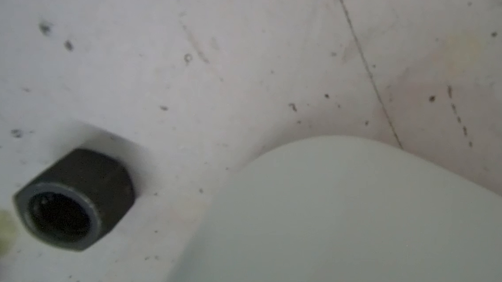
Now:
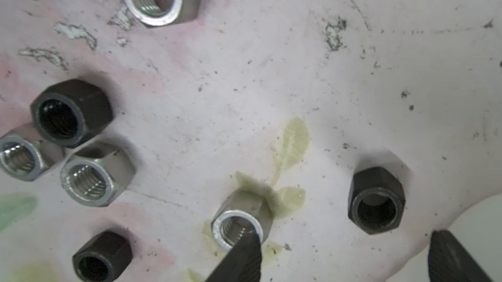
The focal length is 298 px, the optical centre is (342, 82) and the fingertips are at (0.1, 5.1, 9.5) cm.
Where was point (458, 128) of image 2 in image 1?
[156, 59]
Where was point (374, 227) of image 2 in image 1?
[74, 241]
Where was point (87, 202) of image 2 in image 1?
out of view
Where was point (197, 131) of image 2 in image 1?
out of view
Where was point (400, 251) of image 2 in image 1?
[179, 253]
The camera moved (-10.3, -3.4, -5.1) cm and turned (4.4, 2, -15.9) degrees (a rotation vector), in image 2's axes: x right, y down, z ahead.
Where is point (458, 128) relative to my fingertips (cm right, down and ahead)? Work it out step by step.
Same point in image 1: (156, 59)
Lens distortion: small
With the camera's turn undone = (156, 59) rotated by (-4.4, -2, 15.9) degrees = (154, 29)
Shift in x = 154 − 458 = -304 px
Pixels from centre = 154 − 342 = -188 px
Depth = (focal length × move right − pixels from centre × move ahead) / shift = (298 × (-10.3) − (-188) × (-5.1)) / (-304) = (-3069.4 − 958.8) / (-304) = -4028.2 / (-304) = 13.3 cm
Right of the camera ≈ 5.2 cm
Down from the camera ≈ 1.9 cm
From the fingertips = (right, down, depth) − fingertips = (5.2, 1.9, 13.3) − (0.1, 5.1, 9.5) = (5.1, -3.2, 3.8) cm
Between the fingers? no
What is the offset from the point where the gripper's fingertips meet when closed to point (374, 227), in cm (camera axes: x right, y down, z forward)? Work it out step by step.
Same point in image 1: (74, 241)
Lens distortion: small
With the camera's turn undone = (74, 241) rotated by (-4.4, -2, 15.9) degrees = (5, 189)
Shift in x = 5 − 374 = -369 px
Pixels from centre = 5 − 342 = -337 px
Depth = (focal length × move right − pixels from centre × move ahead) / shift = (298 × (-10.3) − (-337) × (-5.1)) / (-369) = (-3069.4 − 1718.7) / (-369) = -4788.1 / (-369) = 13.0 cm
Right of the camera ≈ 1.4 cm
Down from the camera ≈ 5.9 cm
From the fingertips = (right, down, depth) − fingertips = (1.4, 5.9, 13.0) − (0.1, 5.1, 9.5) = (1.3, 0.8, 3.5) cm
Between the fingers? no
